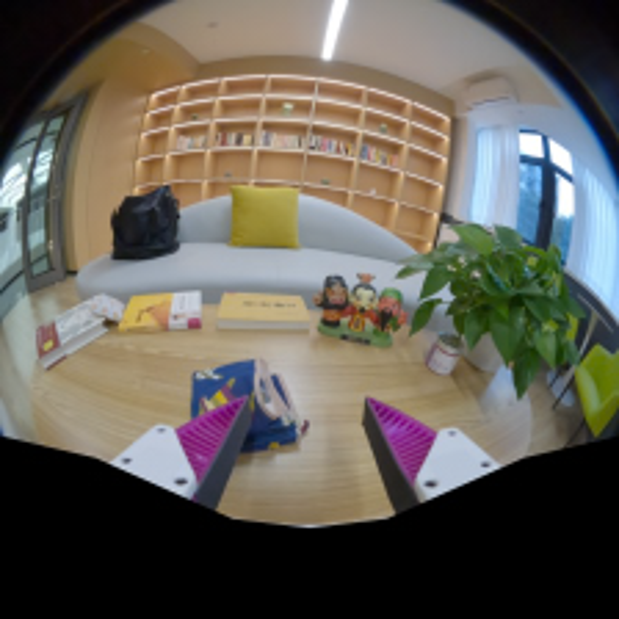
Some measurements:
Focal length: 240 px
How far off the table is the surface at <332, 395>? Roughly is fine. ~0 cm
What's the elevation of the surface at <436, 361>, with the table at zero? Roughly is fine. ~3 cm
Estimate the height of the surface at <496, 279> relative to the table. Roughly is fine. ~23 cm
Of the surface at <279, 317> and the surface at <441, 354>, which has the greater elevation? the surface at <441, 354>
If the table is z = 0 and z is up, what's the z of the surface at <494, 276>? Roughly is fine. ~23 cm
